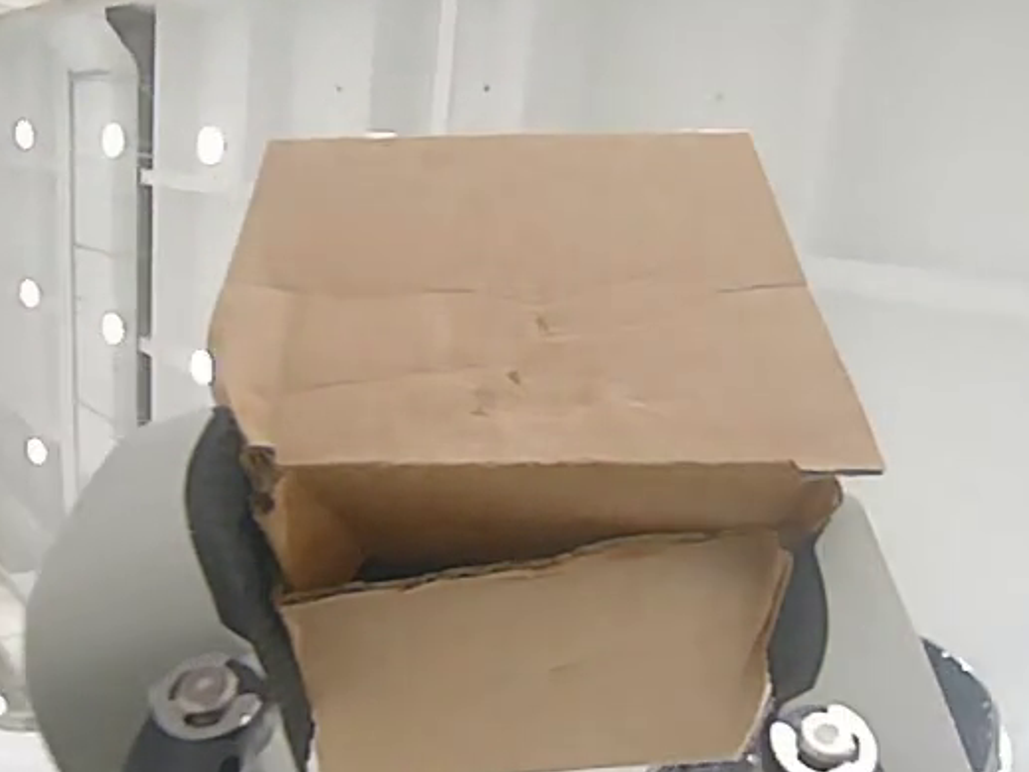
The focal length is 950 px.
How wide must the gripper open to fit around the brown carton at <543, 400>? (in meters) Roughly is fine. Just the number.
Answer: 0.07
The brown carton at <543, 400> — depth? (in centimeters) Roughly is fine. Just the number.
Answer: 11
